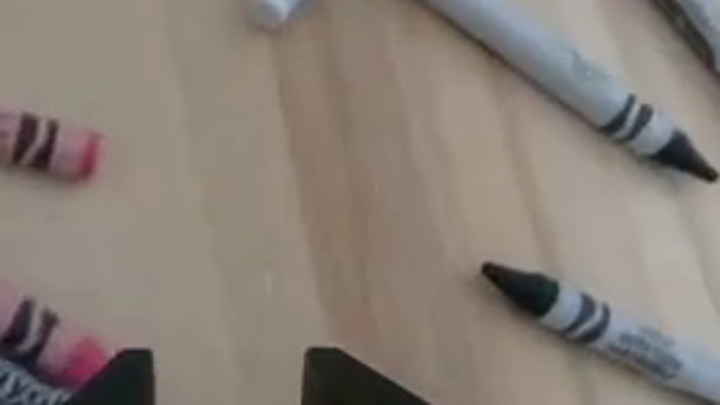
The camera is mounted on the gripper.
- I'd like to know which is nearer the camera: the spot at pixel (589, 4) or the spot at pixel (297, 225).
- The spot at pixel (297, 225)
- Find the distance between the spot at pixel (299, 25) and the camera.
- 17.9 cm
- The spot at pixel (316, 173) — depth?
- 17.0 cm
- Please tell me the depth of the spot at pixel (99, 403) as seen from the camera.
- 8.3 cm
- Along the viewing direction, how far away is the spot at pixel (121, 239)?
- 14.8 cm
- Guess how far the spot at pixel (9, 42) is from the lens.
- 15.0 cm
